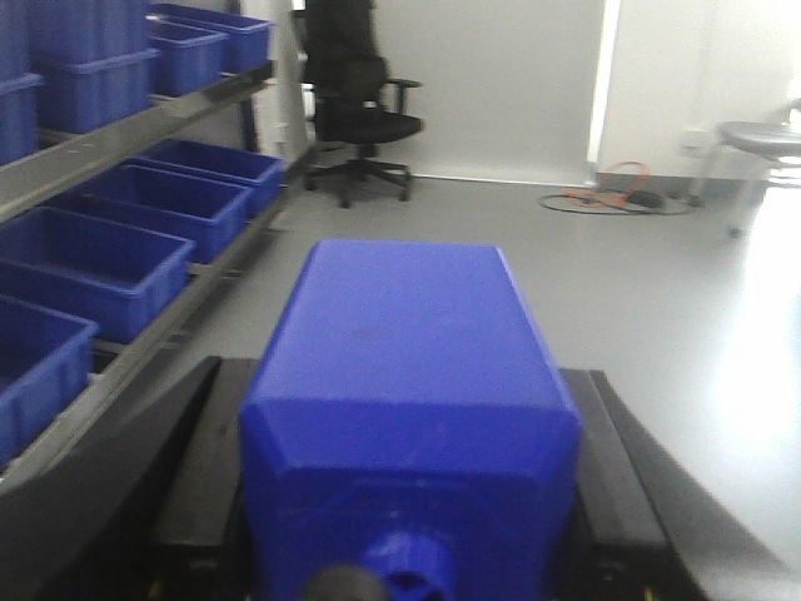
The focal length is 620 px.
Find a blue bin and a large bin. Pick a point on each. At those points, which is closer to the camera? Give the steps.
Blue bin: at (93, 266), depth ≈ 203.2 cm
Large bin: at (409, 425), depth ≈ 7.8 cm
Comparison: 7.8 < 203.2
Closer: large bin
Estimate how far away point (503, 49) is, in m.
3.381
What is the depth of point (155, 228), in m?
2.148
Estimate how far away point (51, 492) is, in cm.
7.3
